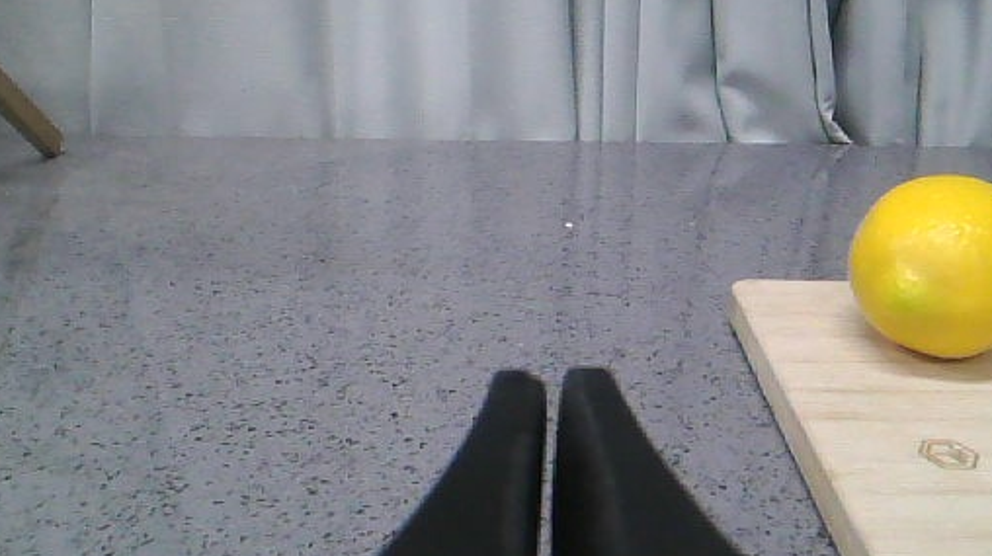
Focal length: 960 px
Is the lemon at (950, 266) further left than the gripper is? no
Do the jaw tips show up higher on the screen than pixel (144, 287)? No.
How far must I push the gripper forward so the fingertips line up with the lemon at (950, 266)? The lemon at (950, 266): 0.197 m.
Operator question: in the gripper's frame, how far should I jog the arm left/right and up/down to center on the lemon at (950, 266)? Move the gripper 0.138 m right and 0.076 m down.
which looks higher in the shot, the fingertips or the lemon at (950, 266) In the shot, the lemon at (950, 266) appears higher than the fingertips.
